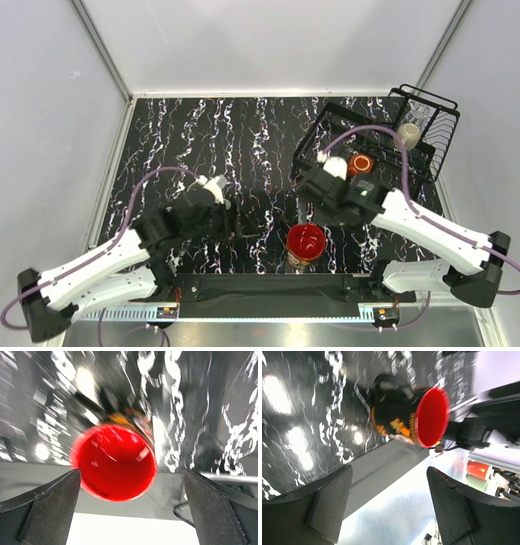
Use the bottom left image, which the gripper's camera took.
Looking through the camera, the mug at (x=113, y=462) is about 30.5 centimetres away.
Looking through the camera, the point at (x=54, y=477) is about 37.7 centimetres away.
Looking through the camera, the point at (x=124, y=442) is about 32.3 centimetres away.
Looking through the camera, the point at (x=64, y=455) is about 35.5 centimetres away.
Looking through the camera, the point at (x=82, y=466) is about 23.5 centimetres away.
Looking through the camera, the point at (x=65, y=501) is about 11.8 centimetres away.
